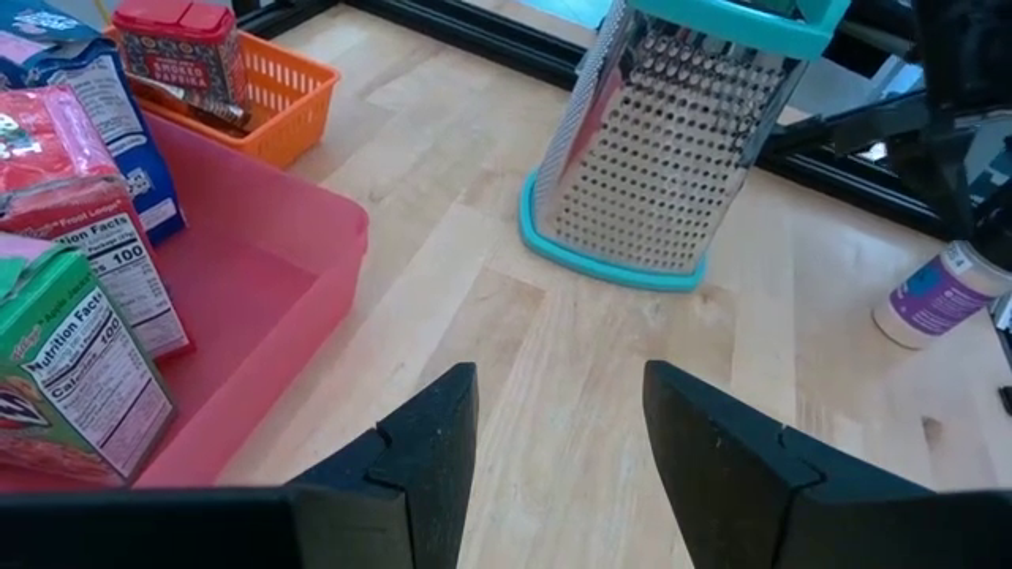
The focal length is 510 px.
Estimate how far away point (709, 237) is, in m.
0.371
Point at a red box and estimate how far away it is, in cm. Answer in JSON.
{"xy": [261, 263], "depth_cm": 32.6}
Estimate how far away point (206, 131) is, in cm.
31.0
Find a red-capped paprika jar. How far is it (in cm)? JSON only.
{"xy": [177, 32], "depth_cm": 32.5}
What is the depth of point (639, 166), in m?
0.331
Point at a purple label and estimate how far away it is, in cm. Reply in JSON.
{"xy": [933, 301], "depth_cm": 37.4}
